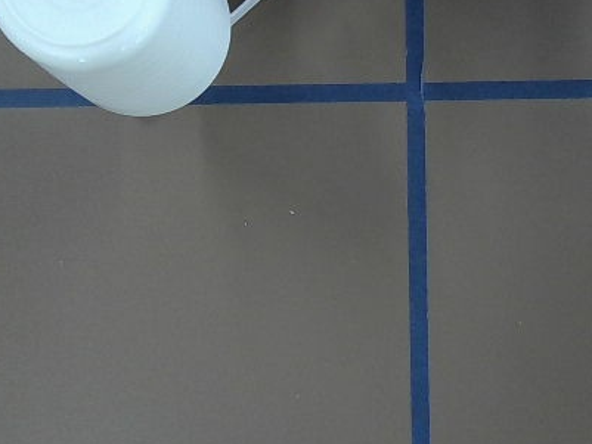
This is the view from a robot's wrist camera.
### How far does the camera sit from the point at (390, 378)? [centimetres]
37.1 cm.

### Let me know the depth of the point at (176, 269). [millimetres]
369 mm.

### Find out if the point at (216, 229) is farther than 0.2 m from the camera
Yes.

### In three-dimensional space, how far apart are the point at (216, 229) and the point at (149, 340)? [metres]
0.069 m.

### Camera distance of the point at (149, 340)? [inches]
14.6 in.

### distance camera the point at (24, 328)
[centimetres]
37.3 cm.

